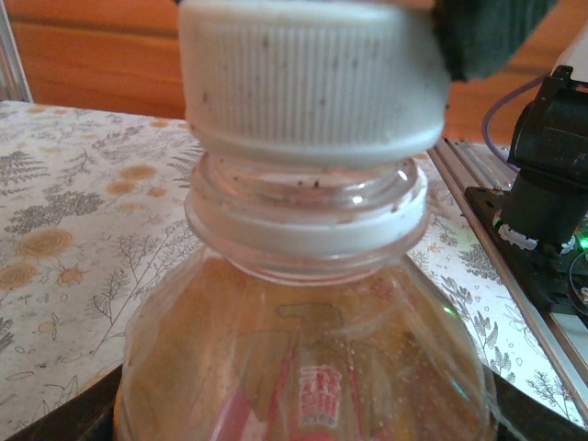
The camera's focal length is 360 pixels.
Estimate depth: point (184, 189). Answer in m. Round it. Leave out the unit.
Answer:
0.39
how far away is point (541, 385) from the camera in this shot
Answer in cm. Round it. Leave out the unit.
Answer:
22
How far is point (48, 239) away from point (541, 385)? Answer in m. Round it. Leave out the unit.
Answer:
0.38
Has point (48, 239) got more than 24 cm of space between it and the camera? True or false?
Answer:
True.
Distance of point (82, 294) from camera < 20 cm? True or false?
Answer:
False.
